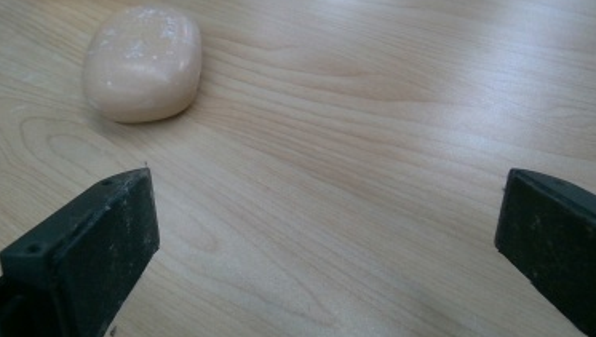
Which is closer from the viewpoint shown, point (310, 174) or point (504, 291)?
point (504, 291)

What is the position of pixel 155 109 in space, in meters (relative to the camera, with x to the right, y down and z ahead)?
(-0.065, -0.027, 0.158)

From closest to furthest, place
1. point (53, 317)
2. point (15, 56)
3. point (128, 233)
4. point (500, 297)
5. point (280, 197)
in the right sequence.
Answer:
point (53, 317)
point (128, 233)
point (500, 297)
point (280, 197)
point (15, 56)

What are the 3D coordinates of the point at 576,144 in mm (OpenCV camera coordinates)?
(132, -11, 164)

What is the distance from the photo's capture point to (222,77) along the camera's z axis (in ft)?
0.640

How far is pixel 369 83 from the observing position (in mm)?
193

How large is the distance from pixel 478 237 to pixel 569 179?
0.189 ft

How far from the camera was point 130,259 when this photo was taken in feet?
0.257

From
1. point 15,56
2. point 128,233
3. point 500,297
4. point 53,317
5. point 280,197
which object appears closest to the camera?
point 53,317

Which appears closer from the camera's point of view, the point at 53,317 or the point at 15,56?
the point at 53,317

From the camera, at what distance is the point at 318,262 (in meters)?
0.125

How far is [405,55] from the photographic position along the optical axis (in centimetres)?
21.2

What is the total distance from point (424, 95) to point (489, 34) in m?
0.088

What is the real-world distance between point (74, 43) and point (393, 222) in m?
0.221

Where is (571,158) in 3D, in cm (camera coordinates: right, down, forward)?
(12.5, -0.4, 15.8)

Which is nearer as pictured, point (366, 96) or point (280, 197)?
point (280, 197)

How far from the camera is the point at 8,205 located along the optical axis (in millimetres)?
139

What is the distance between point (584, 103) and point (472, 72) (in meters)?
0.058

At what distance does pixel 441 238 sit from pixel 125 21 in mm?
186

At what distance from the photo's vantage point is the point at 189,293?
118 mm

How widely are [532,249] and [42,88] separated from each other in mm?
230

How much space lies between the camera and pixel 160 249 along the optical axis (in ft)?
0.417

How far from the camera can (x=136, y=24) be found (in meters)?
0.178
